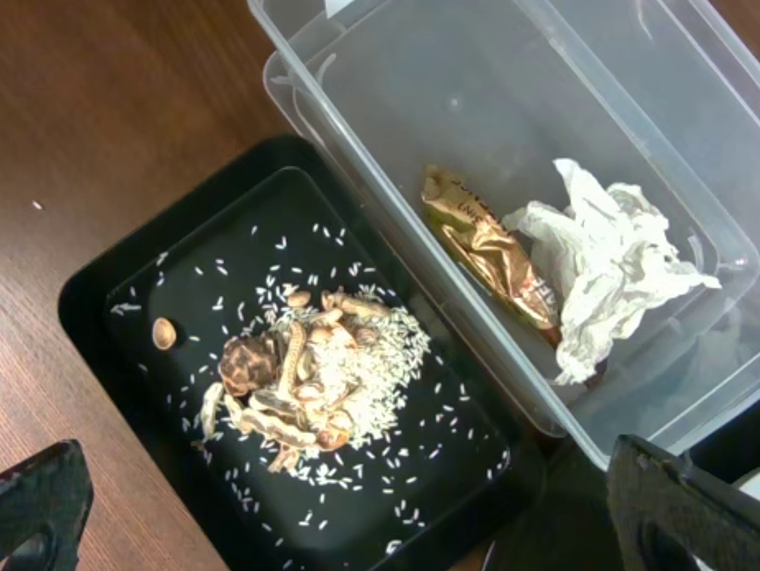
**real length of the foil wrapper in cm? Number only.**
12.5

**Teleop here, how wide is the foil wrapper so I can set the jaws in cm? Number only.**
3.3

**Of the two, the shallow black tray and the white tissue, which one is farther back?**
shallow black tray

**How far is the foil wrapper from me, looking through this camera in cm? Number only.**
33.3

